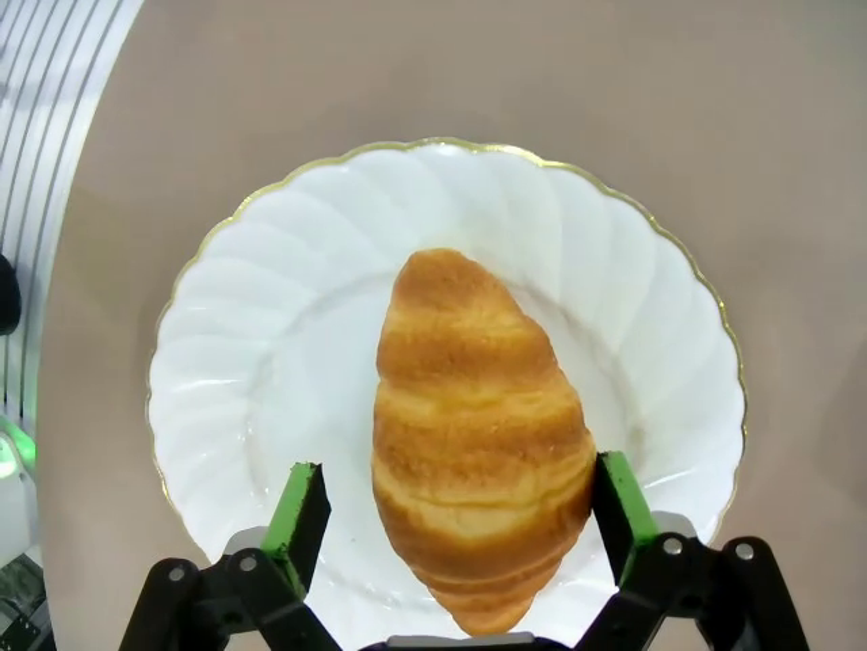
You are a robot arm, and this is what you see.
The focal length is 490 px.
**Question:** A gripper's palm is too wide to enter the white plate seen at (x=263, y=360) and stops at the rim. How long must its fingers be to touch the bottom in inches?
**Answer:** 0.4 inches.

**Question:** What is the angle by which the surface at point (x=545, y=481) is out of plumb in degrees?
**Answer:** 58 degrees.

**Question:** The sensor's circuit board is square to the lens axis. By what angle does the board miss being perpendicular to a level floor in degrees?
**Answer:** 74 degrees.

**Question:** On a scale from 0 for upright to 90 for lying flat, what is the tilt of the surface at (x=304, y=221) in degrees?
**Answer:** 77 degrees.

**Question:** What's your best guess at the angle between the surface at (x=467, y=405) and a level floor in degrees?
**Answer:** 20 degrees.

